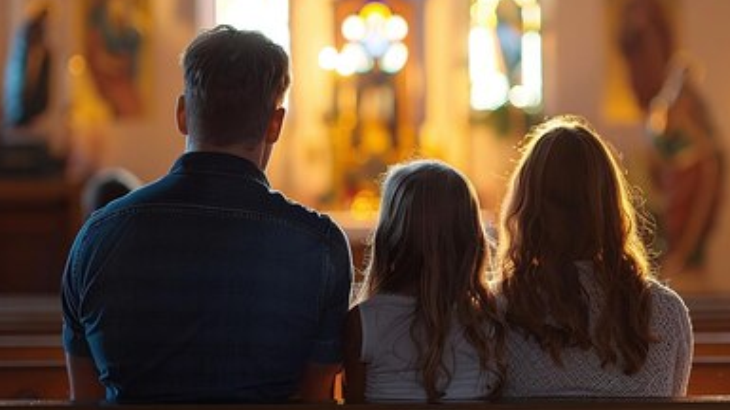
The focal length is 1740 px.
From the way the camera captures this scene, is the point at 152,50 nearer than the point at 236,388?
No

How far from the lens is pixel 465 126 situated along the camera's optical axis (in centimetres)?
1603

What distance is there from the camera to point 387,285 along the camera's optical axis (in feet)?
11.3

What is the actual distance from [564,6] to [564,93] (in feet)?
2.63

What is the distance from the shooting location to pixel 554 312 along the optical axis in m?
3.35

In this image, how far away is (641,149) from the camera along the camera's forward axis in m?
15.4

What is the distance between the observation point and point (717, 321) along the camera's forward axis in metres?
6.56

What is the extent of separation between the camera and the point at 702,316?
279 inches

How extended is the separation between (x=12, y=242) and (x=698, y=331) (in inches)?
368

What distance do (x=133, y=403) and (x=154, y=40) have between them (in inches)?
509

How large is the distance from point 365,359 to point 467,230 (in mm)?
320

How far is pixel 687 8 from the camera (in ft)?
51.6

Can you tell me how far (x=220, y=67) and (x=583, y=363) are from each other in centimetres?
91

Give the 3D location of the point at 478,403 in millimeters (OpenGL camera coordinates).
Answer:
(208, -363, -3186)

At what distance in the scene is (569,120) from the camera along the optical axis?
3.53m

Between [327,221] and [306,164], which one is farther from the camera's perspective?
[306,164]

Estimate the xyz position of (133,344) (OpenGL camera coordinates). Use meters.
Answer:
(-0.43, -0.26, -3.26)

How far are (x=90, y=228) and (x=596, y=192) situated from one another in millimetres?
985

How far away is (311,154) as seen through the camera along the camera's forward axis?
1609 cm

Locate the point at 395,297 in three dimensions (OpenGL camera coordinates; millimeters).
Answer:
(59, -180, -3402)
